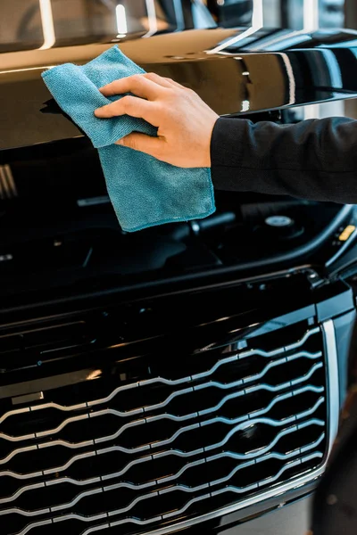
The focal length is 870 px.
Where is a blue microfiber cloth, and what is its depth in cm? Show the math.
Position in the image: (128, 166)
Edge pixels: (67, 64), (179, 219)
Size in pixels = sqrt((179 - 67)**2 + (219 - 64)**2) = 191 px
Actual size ~ 27.0 cm
Distance from the camera = focal length * actual size / size in pixels = 870 * 27.0 / 191 = 123.0 cm
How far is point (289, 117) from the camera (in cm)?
172.0
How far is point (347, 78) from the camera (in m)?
1.371
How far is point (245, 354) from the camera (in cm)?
133.1
